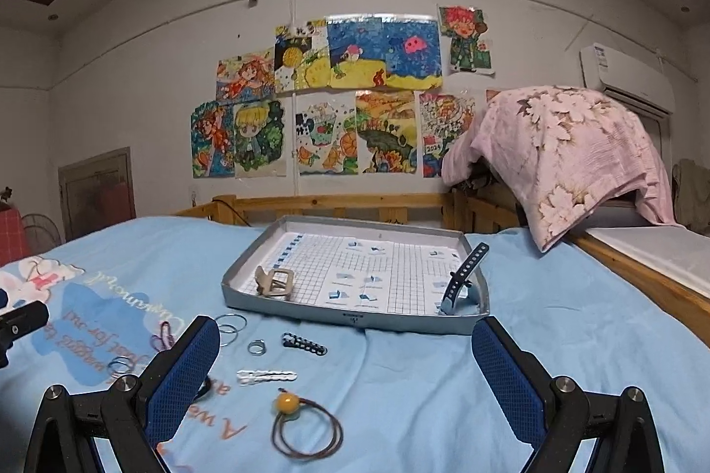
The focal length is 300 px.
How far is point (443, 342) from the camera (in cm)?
30.8
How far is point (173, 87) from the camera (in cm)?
126.9
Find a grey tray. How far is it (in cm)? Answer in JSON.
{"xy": [238, 275], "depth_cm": 42.7}
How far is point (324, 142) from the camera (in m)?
1.27
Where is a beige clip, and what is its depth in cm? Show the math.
Location: (268, 286)
Edges: (256, 280), (293, 284)
Span in the image = √((293 - 256)² + (284 - 280)²) = 37 px
Real span ≈ 5.0 cm
Depth = focal length · real span / span in the image = 300 · 5.0 / 37 = 40.5 cm
